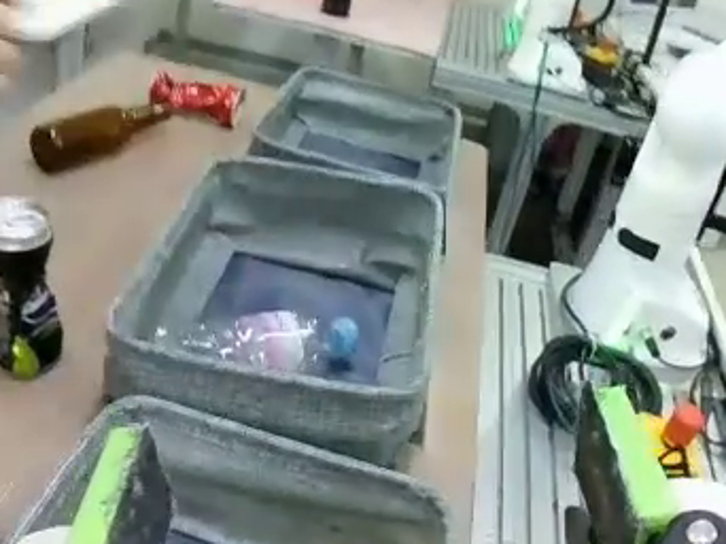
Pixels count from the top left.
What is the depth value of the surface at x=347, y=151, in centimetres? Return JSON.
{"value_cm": 98.7}
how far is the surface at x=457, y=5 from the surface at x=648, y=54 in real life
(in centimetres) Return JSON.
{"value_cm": 70.2}
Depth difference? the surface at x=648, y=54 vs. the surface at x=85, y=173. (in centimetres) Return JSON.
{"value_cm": 139.0}
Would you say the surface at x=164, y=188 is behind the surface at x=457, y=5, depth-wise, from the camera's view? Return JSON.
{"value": false}
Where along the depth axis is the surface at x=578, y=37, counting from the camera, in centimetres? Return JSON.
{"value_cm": 221.7}
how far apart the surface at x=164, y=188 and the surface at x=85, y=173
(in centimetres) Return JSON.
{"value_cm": 9.2}
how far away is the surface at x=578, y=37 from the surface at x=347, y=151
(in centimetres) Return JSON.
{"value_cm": 151.2}
